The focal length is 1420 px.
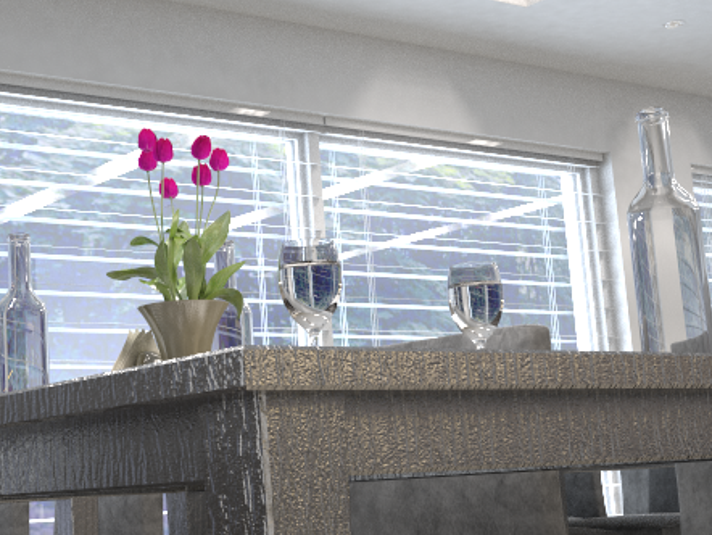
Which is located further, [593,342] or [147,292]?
[593,342]

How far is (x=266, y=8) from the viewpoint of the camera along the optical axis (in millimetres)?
5764

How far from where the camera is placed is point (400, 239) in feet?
21.0

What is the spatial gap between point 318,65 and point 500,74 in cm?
110

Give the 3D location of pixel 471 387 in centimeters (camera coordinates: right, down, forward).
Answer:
(6, 6, 71)

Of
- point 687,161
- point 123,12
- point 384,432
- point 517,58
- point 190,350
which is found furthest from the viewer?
point 687,161

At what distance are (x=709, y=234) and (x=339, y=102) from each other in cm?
270

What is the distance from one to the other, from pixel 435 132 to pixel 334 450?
5.83 meters

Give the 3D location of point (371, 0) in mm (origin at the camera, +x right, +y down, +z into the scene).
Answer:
(60, -1081, 5782)

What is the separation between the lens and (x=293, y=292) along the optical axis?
1169 mm

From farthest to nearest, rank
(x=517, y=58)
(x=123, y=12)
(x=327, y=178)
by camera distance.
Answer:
(x=517, y=58), (x=327, y=178), (x=123, y=12)

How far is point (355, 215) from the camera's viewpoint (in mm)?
6238

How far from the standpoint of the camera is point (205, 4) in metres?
5.64

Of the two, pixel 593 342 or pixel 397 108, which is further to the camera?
pixel 593 342

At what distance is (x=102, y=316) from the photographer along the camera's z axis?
532 cm

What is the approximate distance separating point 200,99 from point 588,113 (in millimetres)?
2294

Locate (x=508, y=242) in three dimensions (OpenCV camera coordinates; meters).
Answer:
(0.71, -0.12, 6.83)

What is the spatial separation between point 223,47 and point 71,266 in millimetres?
1117

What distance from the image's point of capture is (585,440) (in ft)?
2.70

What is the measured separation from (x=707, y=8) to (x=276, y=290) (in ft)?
7.30

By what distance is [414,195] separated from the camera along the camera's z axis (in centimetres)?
649

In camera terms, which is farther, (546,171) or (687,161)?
(687,161)

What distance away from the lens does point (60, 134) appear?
17.5 feet
